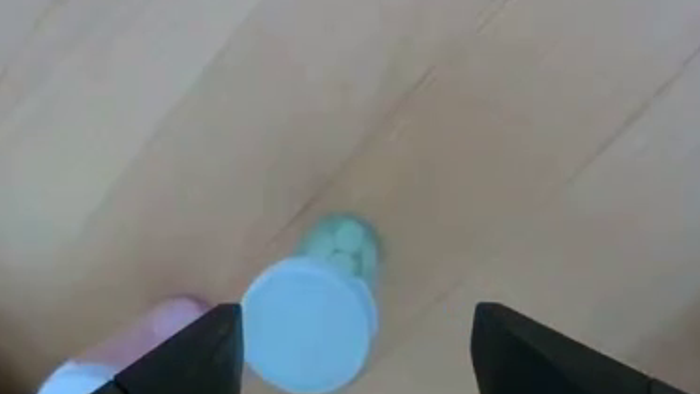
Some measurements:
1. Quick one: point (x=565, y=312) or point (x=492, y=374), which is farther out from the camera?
Point (x=565, y=312)
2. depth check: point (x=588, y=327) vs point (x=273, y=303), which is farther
Point (x=588, y=327)
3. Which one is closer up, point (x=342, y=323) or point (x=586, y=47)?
Point (x=342, y=323)
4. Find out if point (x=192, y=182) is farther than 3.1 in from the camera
Yep
